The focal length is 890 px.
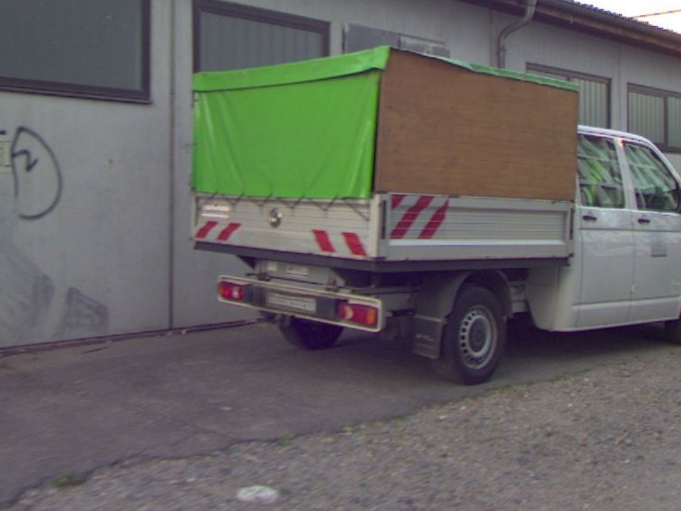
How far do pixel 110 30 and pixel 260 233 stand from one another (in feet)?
8.06

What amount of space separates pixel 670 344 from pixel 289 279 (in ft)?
13.2

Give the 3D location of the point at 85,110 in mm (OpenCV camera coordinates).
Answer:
(-2165, -1180, 7299)

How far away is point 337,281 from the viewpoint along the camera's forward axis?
6139 millimetres

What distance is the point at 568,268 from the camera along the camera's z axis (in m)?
7.30

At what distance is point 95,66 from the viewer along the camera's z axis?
7.34 meters

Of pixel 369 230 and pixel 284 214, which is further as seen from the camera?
pixel 284 214

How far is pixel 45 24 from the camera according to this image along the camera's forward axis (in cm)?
702

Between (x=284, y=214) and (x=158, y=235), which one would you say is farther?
(x=158, y=235)

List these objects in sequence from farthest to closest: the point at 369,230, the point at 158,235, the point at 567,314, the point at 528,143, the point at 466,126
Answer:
the point at 158,235 > the point at 567,314 > the point at 528,143 > the point at 466,126 > the point at 369,230

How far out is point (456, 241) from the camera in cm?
602

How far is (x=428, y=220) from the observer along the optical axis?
19.2 ft

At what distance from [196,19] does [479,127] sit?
3.28 metres

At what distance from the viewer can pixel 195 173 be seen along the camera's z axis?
6.89m

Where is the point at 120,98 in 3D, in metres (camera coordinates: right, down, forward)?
(-1.91, -1.31, 7.52)

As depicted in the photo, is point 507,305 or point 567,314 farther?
point 567,314

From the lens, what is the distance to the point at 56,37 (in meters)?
7.08

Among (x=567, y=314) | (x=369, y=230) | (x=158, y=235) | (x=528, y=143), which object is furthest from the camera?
(x=158, y=235)

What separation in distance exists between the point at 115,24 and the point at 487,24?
570cm

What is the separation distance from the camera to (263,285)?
657 cm

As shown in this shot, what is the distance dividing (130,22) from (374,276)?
3.33m

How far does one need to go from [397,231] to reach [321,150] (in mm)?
762

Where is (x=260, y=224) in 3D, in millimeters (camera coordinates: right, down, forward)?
(-583, -220, 6402)
